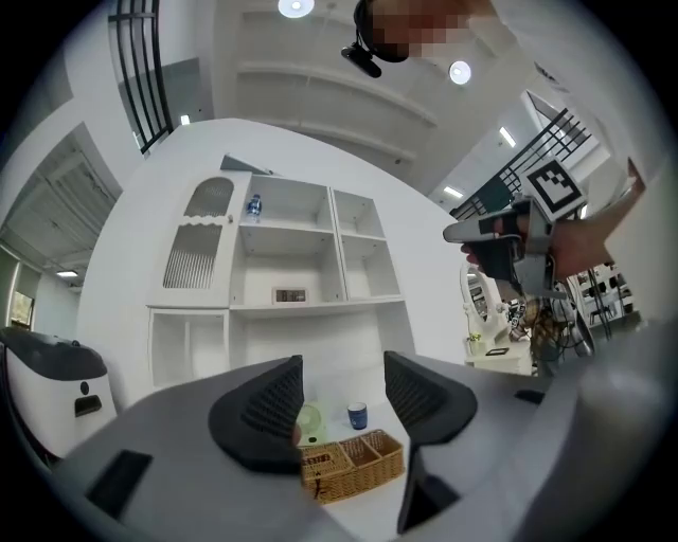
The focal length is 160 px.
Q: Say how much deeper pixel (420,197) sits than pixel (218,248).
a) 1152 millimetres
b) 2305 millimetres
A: a
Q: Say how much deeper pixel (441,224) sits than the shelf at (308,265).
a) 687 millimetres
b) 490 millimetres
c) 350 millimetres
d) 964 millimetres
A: a
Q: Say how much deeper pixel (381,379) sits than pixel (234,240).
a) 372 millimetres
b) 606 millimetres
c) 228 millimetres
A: c
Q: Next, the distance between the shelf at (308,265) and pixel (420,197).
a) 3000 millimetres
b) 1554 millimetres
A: b
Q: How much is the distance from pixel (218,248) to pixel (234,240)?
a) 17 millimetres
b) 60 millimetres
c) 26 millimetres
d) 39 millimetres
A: b
